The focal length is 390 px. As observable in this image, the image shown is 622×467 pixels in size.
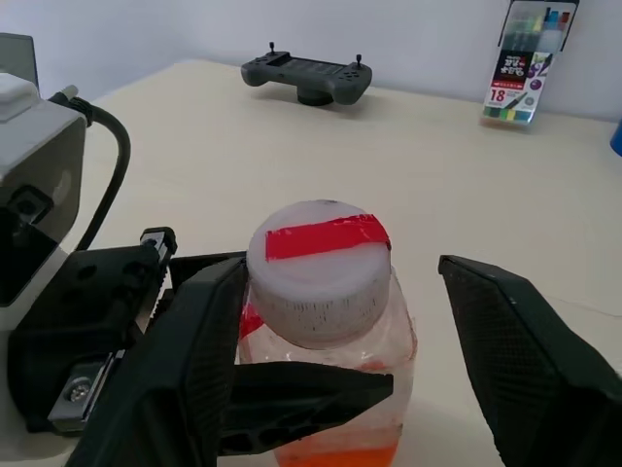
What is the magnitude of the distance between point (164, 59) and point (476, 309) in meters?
0.928

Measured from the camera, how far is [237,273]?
97 mm

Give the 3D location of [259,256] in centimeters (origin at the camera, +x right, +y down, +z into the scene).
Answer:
(-1.2, 0.6, 10.4)

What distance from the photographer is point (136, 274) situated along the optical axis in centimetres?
12.6

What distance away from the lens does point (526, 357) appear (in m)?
0.065

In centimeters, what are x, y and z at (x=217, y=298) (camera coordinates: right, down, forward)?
(-1.8, 1.3, 7.8)

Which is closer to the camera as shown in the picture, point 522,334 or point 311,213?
point 522,334

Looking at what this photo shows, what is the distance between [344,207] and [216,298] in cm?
4.8

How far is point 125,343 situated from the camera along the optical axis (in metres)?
0.110

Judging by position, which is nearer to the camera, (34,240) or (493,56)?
(34,240)

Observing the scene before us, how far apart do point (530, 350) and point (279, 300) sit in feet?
0.180

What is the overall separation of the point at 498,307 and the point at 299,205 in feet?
0.198

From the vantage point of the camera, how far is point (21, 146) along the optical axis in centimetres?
9.0

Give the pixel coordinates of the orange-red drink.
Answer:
(336,456)

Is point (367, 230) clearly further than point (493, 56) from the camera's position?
No

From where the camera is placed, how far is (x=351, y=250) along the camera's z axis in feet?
0.328

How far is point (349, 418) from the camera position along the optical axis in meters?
0.099

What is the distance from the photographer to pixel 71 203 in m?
0.119

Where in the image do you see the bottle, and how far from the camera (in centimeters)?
(327, 291), 9.1 centimeters
